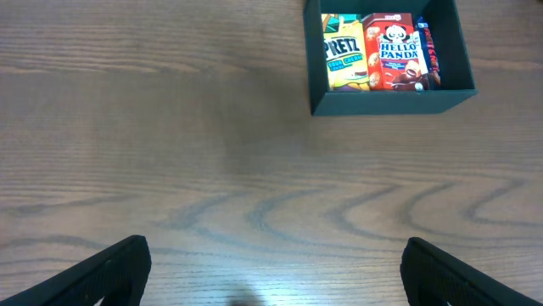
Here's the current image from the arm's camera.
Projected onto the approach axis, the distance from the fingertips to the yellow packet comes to 37.2 cm.
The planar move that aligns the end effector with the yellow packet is 10.5 cm to the right and 5.6 cm up.
